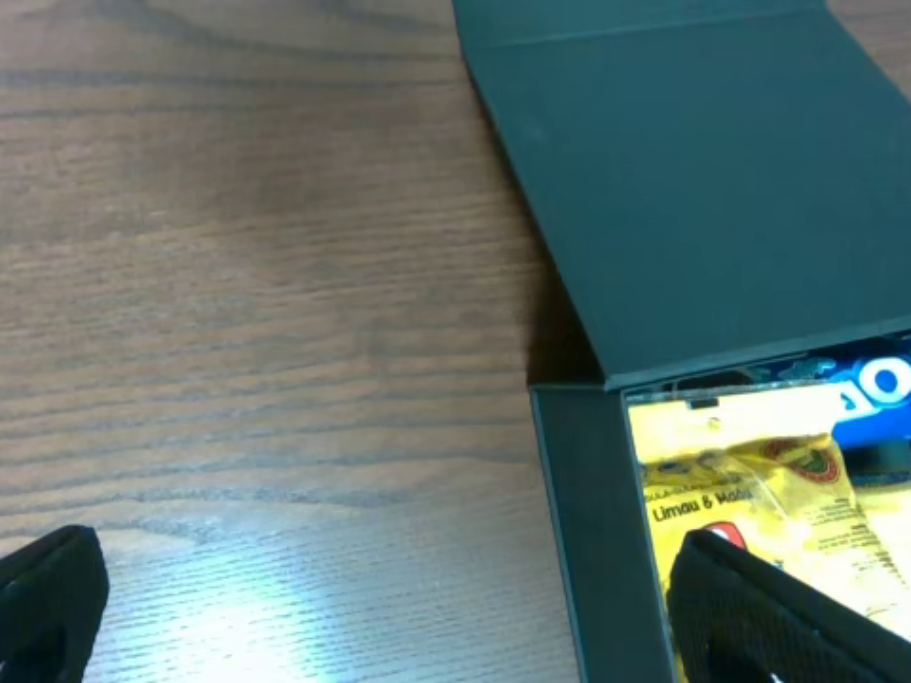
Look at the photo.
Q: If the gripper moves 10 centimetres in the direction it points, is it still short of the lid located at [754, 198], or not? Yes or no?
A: yes
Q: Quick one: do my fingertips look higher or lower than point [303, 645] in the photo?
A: higher
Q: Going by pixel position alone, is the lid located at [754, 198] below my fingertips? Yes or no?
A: no
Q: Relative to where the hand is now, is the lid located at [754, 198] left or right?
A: right
